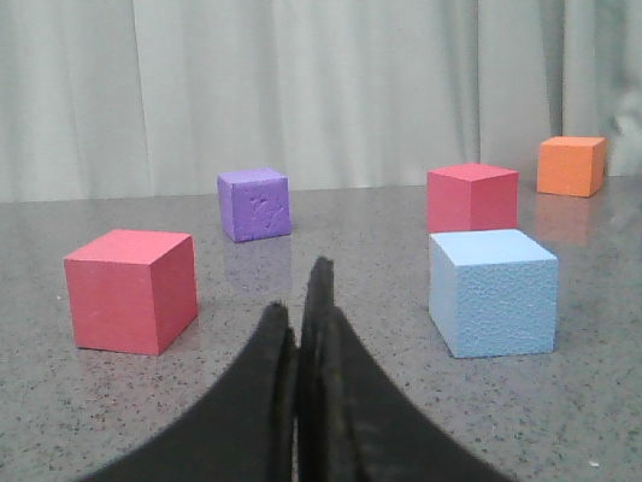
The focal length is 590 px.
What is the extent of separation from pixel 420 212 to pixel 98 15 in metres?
0.471

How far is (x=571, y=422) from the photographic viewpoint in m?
0.295

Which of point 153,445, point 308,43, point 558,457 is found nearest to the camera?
point 153,445

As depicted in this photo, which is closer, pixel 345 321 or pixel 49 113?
pixel 345 321

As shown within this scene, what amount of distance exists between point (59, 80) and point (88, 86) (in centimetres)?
3.8

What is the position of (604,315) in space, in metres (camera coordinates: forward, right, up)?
(0.405, 0.189, -0.049)

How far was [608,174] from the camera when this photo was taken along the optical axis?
809 mm

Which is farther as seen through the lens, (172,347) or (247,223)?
(247,223)

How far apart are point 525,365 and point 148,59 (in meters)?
0.603

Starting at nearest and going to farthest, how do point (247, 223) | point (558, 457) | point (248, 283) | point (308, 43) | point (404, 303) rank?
1. point (558, 457)
2. point (404, 303)
3. point (248, 283)
4. point (247, 223)
5. point (308, 43)

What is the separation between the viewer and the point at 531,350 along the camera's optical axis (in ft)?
1.173

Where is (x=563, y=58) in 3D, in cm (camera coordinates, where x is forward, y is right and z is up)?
(75.7, 30.9, 23.4)

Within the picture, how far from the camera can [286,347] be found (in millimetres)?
108

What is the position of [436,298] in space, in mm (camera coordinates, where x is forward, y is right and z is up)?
(388, 75, -37)

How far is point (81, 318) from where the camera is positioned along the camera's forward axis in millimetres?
379

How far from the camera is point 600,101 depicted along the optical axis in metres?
0.783

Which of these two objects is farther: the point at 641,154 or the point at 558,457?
the point at 641,154

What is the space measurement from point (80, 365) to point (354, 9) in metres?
0.555

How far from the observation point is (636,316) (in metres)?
0.401

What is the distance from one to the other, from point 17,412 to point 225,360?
115 mm

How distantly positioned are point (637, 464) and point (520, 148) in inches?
22.68

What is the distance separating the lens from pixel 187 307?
1.341 ft

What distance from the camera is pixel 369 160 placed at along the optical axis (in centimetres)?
79.2
